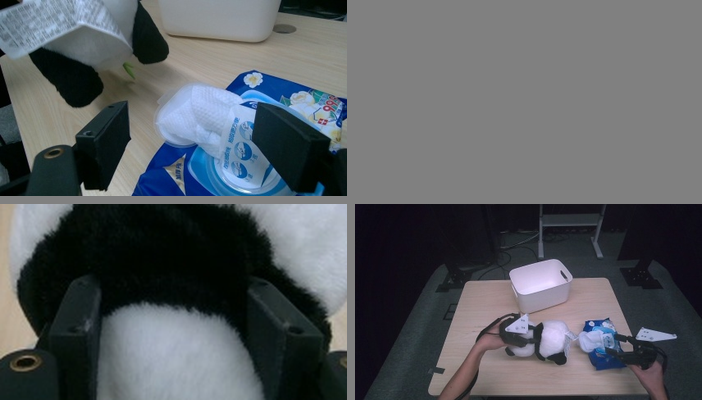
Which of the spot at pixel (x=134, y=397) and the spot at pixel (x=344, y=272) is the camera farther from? The spot at pixel (x=344, y=272) is farther.
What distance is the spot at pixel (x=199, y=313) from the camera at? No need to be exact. Roughly 9 cm from the viewpoint.
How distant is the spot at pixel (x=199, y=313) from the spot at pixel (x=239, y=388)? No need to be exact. It's about 2 cm.
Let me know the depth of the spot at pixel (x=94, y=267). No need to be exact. Depth: 9 cm.
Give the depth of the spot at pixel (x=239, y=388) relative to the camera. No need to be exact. Around 8 cm.
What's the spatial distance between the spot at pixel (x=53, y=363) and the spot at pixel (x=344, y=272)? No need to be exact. I'd say 8 cm.
